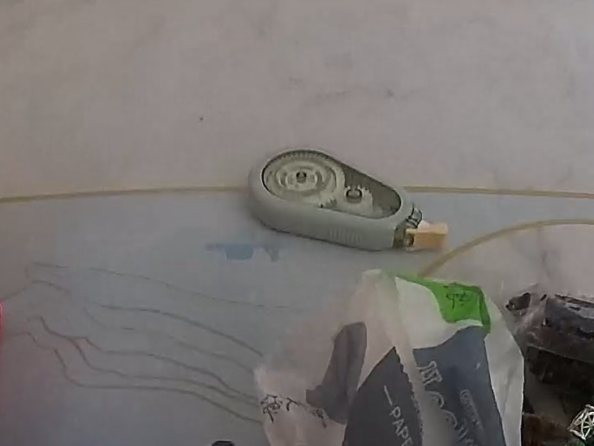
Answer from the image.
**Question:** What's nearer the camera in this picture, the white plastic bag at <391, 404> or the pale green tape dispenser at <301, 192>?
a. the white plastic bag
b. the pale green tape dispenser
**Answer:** a. the white plastic bag

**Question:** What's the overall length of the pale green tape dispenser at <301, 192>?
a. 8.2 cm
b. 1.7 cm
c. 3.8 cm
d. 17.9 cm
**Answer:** a. 8.2 cm

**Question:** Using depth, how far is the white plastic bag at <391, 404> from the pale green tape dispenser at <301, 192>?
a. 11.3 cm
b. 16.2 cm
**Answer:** b. 16.2 cm

